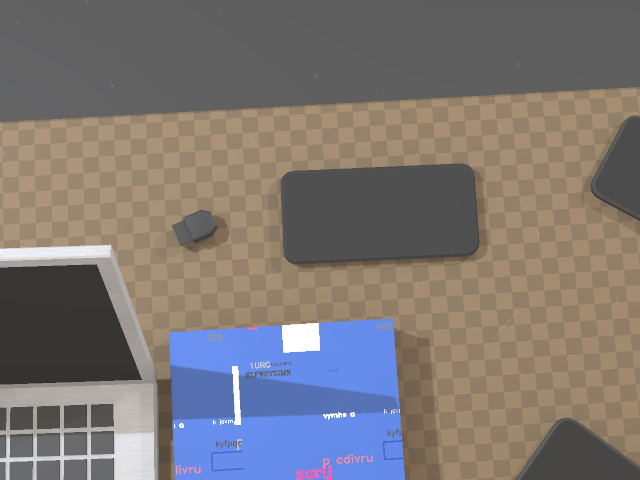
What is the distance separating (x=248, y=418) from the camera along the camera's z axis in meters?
0.803

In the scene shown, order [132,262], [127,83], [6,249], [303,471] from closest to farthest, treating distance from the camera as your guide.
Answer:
[6,249] < [303,471] < [132,262] < [127,83]

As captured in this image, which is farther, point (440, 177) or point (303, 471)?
point (440, 177)

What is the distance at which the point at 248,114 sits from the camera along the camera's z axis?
0.870 meters

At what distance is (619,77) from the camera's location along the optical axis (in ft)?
5.725

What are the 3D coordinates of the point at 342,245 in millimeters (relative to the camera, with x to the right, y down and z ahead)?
(16, 4, 845)

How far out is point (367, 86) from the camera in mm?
1740

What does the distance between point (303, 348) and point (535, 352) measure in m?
0.171

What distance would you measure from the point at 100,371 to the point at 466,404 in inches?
10.29

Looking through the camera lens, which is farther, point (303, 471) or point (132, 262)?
point (132, 262)

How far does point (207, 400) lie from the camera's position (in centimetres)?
80.5

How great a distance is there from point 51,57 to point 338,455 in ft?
3.672

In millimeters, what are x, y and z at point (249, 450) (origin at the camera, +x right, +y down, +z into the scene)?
(-49, 146, 799)

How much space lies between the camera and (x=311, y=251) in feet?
2.768

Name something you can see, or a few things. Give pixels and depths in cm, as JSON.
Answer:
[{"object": "plug", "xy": [195, 227], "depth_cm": 84.2}]

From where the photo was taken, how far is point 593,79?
1.744m

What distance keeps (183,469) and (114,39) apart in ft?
3.553

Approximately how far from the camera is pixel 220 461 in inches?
31.41
